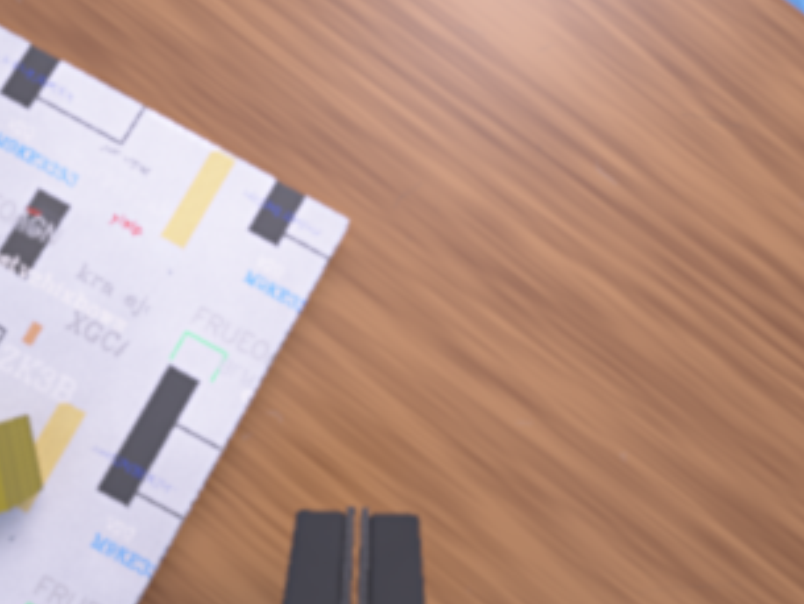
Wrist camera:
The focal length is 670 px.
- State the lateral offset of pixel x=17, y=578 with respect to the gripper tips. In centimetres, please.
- 8.2 cm left
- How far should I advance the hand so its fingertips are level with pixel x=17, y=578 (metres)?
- 0.021 m
